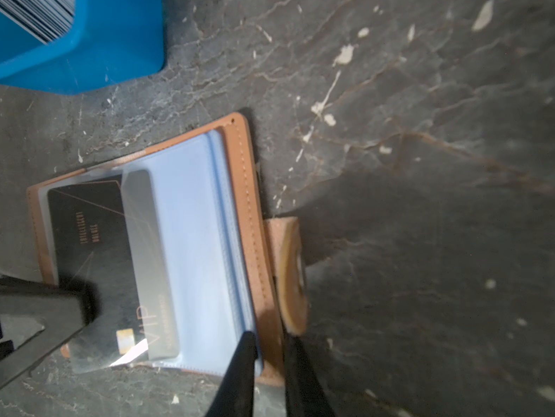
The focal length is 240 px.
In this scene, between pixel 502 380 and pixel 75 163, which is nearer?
pixel 502 380

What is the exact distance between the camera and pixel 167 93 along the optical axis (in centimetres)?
11.1

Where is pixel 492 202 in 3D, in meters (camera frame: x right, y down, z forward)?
(0.063, -0.002, 0.071)

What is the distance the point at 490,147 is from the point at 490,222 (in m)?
0.02

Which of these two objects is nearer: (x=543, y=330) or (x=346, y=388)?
(x=543, y=330)

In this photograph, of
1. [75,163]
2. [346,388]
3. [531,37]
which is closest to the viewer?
[531,37]

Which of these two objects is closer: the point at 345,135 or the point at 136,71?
the point at 345,135

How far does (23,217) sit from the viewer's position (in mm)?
170

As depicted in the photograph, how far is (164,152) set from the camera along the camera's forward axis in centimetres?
10.4

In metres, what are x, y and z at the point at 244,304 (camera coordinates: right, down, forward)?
(-0.013, 0.036, 0.095)

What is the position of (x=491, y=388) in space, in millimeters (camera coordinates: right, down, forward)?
(65, 51, 74)

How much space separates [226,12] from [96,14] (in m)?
0.05

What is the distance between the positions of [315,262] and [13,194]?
23.2 cm

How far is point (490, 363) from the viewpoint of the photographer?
0.07 m

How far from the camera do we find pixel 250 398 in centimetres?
6.8

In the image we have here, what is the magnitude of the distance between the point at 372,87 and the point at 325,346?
89mm

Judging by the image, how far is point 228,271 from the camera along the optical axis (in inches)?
3.74

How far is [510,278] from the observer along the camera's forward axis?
0.07 meters

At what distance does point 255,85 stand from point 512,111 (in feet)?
0.27

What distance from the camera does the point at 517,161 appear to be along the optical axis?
68 millimetres

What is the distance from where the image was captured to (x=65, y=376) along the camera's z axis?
0.16 metres

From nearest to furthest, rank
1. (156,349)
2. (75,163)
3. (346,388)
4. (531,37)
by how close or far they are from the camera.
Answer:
(531,37) → (346,388) → (156,349) → (75,163)
